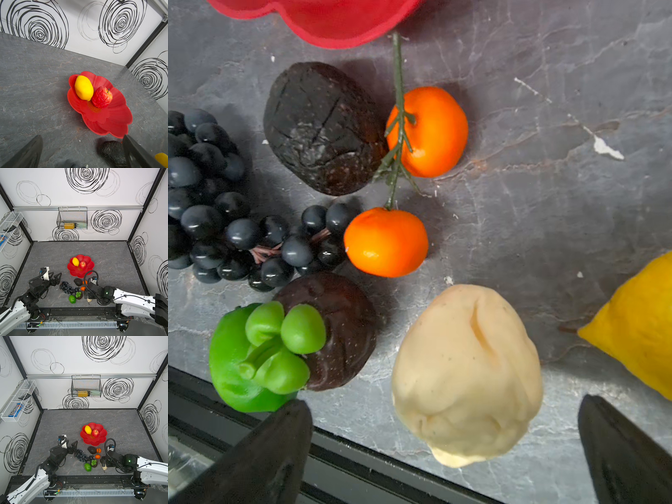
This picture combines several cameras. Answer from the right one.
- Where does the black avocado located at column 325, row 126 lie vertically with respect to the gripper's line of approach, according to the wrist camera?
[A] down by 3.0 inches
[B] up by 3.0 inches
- B
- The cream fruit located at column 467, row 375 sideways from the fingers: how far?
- right by 0.4 inches
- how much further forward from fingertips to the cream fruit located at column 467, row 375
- 0.4 inches
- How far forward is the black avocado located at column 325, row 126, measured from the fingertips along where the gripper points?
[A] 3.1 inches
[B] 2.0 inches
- A
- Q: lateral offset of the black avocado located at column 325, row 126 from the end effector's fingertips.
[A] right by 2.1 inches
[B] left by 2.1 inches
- B
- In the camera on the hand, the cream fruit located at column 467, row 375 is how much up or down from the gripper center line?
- up by 0.2 inches
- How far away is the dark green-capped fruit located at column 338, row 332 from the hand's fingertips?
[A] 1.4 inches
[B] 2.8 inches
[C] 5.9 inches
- B
